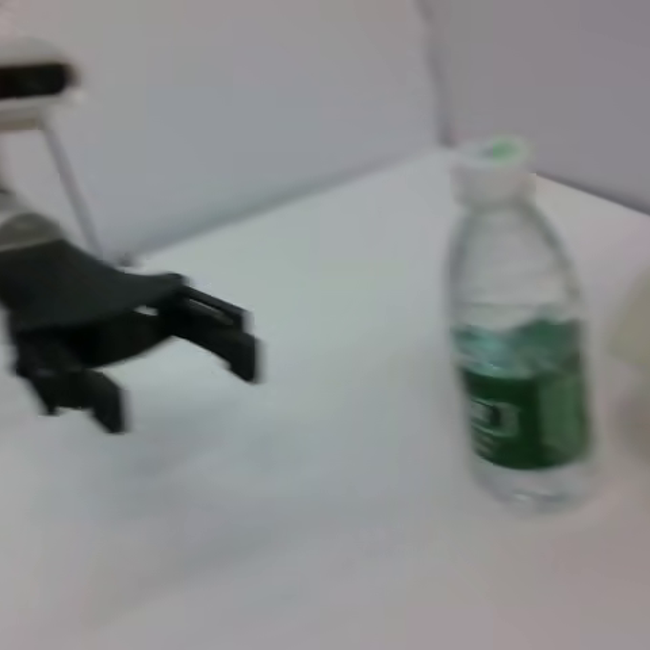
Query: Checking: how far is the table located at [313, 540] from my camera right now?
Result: 0.431 m
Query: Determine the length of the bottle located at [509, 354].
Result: 0.185 m
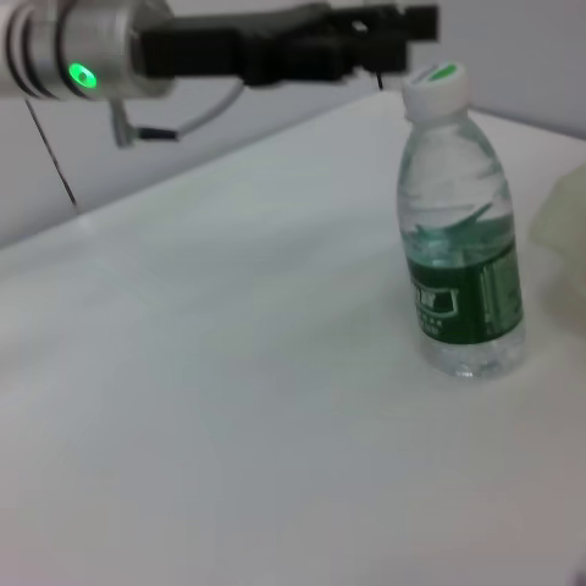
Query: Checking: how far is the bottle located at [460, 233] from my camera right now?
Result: 0.389 m
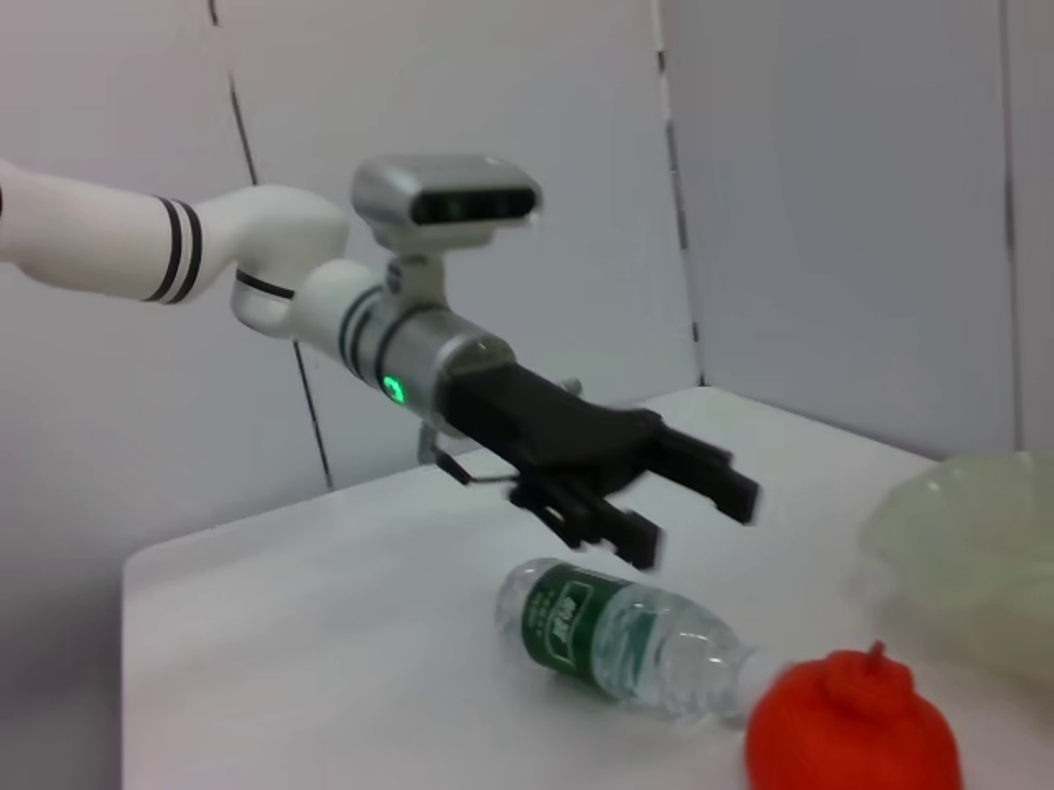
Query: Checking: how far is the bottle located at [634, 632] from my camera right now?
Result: 0.493 m
